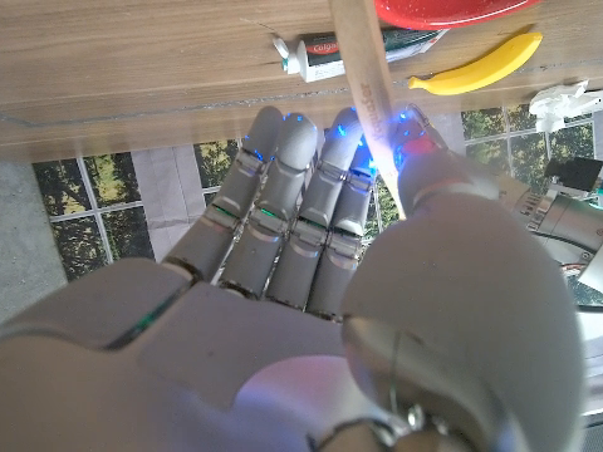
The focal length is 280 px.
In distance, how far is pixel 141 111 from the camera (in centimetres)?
46.2

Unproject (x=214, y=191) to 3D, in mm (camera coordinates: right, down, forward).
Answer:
(-218, -80, 737)

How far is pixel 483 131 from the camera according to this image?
2.394ft

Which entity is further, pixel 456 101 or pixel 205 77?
pixel 456 101

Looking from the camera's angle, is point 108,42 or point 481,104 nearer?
point 108,42

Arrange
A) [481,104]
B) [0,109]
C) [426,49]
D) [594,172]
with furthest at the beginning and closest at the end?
[481,104], [0,109], [426,49], [594,172]

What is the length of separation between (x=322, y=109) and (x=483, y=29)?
0.956 feet

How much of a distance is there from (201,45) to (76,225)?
667mm

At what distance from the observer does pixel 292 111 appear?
1.782 feet

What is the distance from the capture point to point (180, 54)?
31.1 centimetres

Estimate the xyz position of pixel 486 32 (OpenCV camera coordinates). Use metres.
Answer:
(0.222, -0.214, 0.327)

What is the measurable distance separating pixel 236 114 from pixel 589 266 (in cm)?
52.3

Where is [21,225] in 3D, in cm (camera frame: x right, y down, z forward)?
(-61.9, 0.1, 68.1)

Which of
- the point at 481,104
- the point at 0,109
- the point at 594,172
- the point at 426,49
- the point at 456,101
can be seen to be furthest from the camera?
the point at 481,104

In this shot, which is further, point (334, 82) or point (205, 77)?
point (334, 82)

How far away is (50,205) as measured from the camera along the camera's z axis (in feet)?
2.44

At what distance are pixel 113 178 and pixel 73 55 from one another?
0.51 meters

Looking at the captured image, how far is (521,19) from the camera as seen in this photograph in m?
0.31

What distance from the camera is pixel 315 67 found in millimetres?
296

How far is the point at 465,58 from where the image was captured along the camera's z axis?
39.3cm

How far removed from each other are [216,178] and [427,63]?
530 millimetres

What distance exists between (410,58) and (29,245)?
861 millimetres

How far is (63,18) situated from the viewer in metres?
0.24
